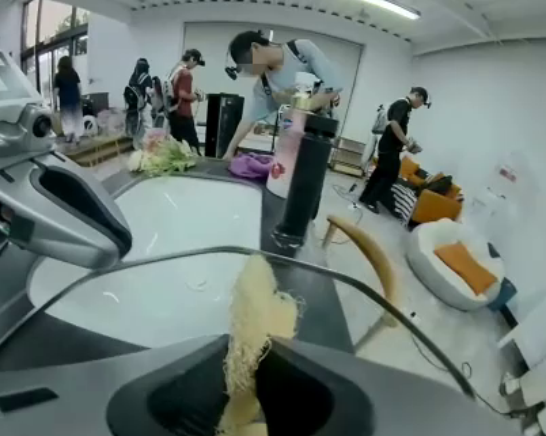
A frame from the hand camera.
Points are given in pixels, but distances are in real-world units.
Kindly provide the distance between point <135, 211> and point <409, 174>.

396 cm

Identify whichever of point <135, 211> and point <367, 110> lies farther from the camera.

Point <367, 110>

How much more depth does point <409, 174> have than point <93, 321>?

309 cm

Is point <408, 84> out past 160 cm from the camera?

Yep

